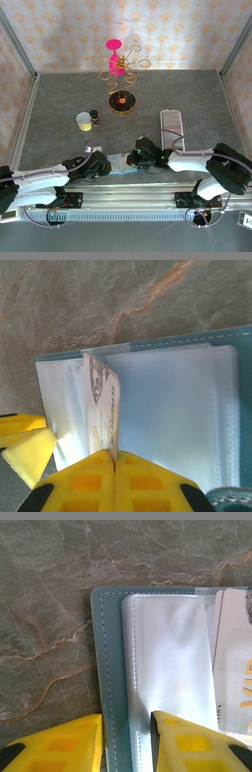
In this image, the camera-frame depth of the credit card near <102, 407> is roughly 96 millimeters.
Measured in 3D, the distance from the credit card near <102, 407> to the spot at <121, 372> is 22 millimeters.
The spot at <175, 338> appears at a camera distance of 91 millimeters.
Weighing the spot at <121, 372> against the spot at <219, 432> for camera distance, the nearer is the spot at <219, 432>.
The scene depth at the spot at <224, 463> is 82 millimeters.
